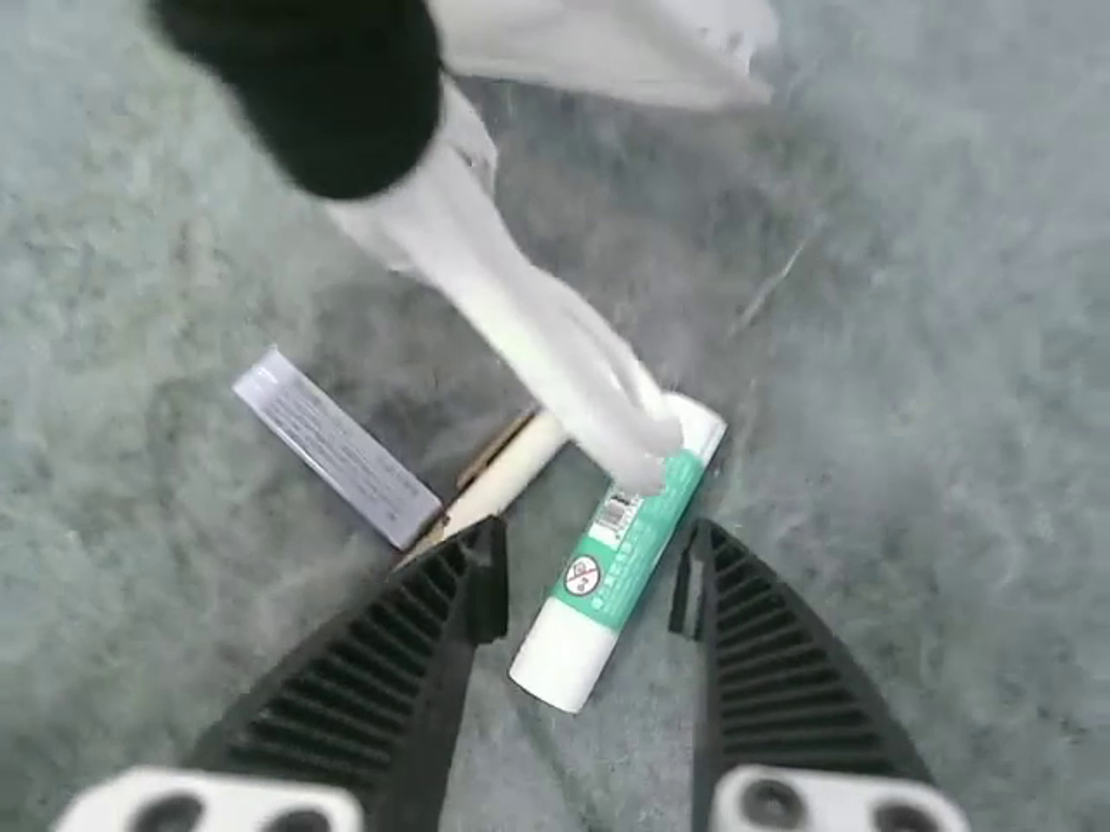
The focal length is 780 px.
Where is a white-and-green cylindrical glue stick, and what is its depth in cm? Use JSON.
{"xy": [611, 555], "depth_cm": 18.6}
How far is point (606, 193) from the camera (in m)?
0.228
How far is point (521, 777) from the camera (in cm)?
19.3
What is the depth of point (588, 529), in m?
0.192
